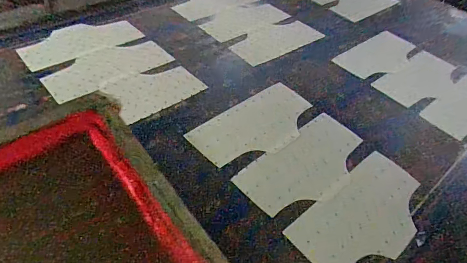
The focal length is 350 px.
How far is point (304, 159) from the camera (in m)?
0.75
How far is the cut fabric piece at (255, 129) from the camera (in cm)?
82.1
